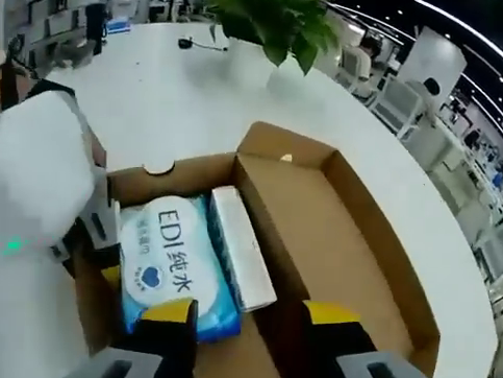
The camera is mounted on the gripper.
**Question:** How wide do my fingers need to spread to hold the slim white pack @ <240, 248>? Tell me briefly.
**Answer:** It measures about 32 millimetres.

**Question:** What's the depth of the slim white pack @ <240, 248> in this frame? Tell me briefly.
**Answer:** That's 179 millimetres.

